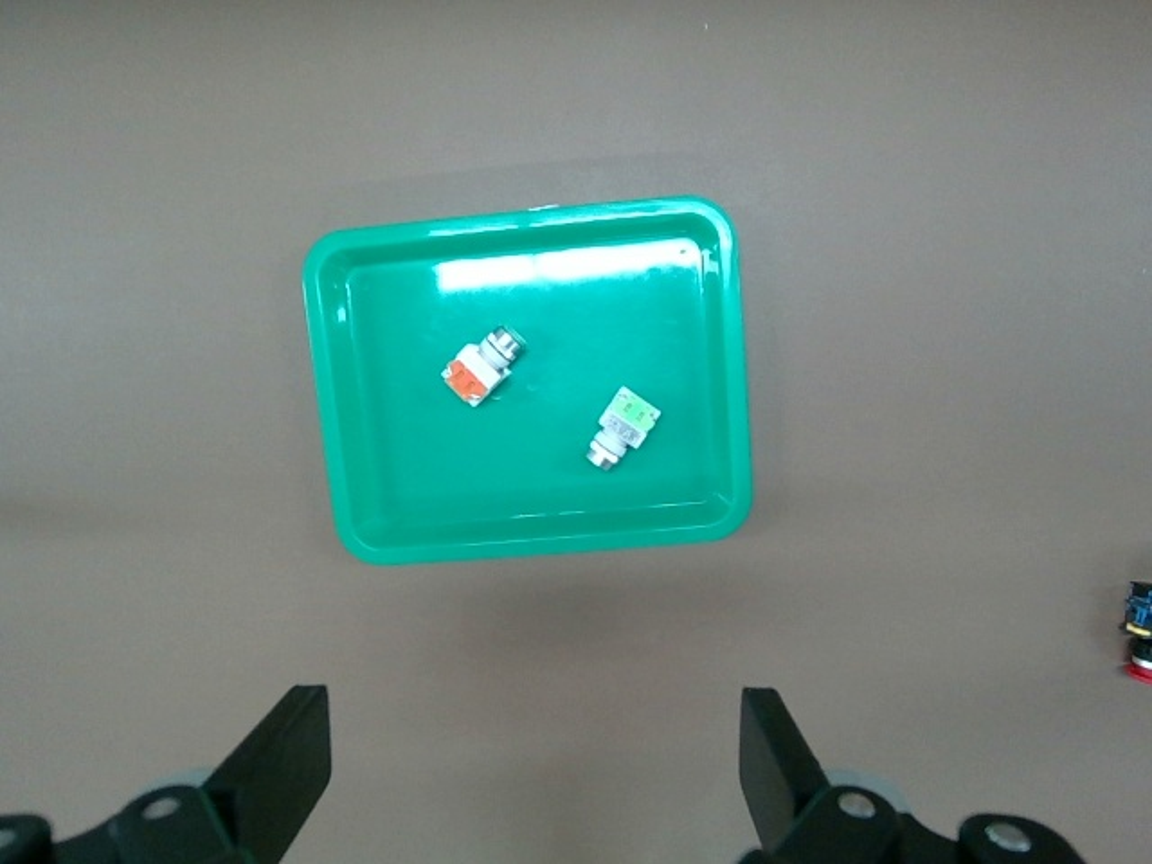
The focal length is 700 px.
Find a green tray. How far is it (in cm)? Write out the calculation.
Pixel: (530, 524)
Endpoints: (318, 400), (747, 364)
Apparent span = √((747 - 318)² + (400 - 364)²) = 431 px
Physical span ≈ 33.3 cm
Distance = focal length · physical span / apparent span = 700 · 33.3 / 431 = 54.1 cm
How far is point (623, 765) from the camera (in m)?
0.607
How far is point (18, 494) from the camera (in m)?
0.593
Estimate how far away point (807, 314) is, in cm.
55.3
